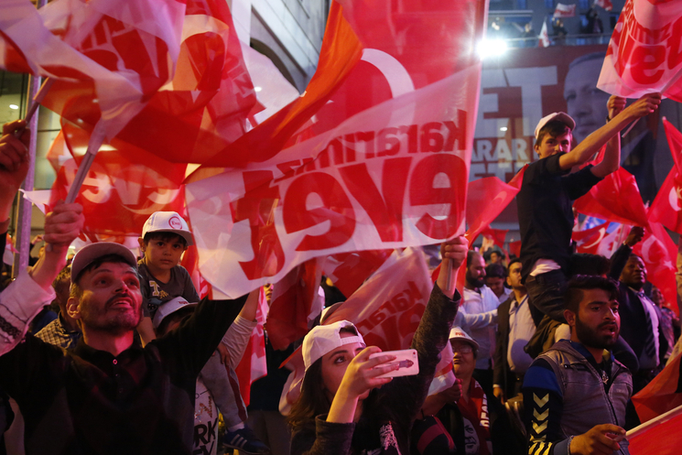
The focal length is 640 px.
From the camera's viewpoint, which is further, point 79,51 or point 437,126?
point 437,126

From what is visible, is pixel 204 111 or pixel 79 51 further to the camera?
pixel 204 111

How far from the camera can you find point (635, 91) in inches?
138

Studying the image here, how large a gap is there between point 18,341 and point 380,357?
45.4 inches

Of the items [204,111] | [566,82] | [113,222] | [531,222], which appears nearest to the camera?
[204,111]

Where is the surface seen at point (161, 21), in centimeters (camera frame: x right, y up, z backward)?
(-66, 76, -240)

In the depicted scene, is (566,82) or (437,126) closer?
(437,126)

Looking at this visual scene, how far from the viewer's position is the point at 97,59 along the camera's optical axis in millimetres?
2241

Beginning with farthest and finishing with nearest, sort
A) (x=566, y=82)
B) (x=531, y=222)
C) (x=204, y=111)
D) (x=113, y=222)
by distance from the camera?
(x=566, y=82) > (x=531, y=222) > (x=113, y=222) > (x=204, y=111)

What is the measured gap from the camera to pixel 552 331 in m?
3.70

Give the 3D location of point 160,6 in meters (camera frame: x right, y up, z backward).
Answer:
(-0.67, 0.82, -2.42)

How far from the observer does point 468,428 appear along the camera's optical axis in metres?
3.74

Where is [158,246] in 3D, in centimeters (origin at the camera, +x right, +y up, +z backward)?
(-112, -12, -399)

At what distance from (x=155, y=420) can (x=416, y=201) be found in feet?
4.32

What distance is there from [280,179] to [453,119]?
30.7 inches

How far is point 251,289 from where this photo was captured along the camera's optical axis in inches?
96.6

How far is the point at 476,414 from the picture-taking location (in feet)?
12.6

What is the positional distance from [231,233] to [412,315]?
1.15 m

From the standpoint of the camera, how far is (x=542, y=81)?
77.6ft

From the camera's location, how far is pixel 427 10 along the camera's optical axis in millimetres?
2862

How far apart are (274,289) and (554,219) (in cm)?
176

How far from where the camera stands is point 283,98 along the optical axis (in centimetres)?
319

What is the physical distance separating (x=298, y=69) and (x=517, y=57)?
960 centimetres
